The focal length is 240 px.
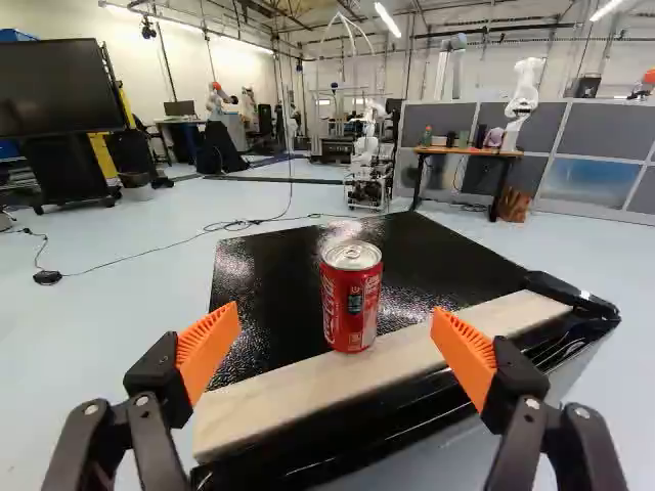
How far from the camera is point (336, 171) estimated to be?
508.1 cm

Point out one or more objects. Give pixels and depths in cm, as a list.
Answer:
- can (351, 299): 21.7 cm
- pale strip (307, 387): 22.3 cm

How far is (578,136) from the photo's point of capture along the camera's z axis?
2.621m

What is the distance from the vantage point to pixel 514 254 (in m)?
2.088

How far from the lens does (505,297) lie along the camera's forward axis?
0.327 meters

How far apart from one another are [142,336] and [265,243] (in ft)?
4.186

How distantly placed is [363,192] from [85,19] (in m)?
5.798

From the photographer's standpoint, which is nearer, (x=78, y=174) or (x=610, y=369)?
(x=610, y=369)

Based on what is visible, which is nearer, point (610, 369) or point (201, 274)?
point (610, 369)

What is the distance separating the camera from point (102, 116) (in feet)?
8.547

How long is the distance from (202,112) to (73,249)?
5514mm

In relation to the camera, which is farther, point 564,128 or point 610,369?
point 564,128

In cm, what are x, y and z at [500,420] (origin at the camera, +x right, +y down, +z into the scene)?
(7.3, 7.4, 10.8)

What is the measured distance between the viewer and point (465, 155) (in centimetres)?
305.6

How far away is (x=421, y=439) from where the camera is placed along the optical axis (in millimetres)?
216

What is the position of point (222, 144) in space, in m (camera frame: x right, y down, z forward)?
(-2.313, -2.259, 4.923)

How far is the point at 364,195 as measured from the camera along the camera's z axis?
302.8 centimetres

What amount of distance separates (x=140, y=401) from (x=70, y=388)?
1513 mm
